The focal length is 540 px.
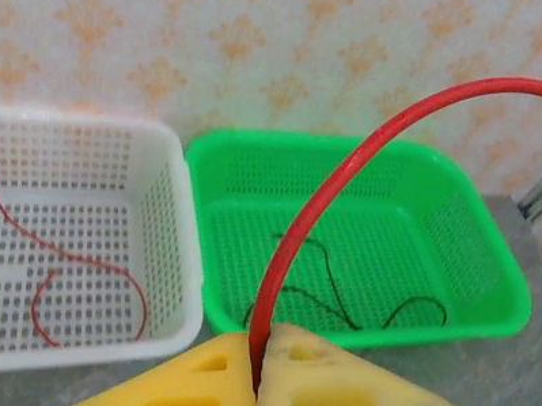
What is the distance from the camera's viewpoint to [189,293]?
0.468 metres

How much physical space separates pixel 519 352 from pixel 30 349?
559mm

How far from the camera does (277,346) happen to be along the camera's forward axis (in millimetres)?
85

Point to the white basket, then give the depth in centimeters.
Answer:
(165, 239), 53.4 centimeters

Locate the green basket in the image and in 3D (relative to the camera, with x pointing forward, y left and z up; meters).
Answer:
(497, 307), at (0.617, -0.256, -0.117)

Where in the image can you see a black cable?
(340, 302)

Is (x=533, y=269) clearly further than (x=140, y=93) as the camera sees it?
Yes

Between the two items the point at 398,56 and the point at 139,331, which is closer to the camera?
the point at 139,331

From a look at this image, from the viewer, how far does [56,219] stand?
581mm

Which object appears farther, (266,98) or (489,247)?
(489,247)

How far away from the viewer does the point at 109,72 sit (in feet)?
1.714

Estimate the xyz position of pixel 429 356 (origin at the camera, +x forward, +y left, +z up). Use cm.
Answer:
(63.3, -18.3, -17.6)

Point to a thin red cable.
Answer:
(375, 137)

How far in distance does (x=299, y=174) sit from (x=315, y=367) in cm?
60.3

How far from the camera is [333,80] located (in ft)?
1.948

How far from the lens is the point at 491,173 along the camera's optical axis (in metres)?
0.814

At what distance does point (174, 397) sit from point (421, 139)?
682mm

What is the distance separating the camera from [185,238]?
499 millimetres

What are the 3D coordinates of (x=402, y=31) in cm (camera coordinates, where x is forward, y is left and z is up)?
(55.6, -14.0, 18.2)

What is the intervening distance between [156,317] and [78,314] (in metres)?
0.084

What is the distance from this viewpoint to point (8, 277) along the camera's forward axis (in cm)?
52.7
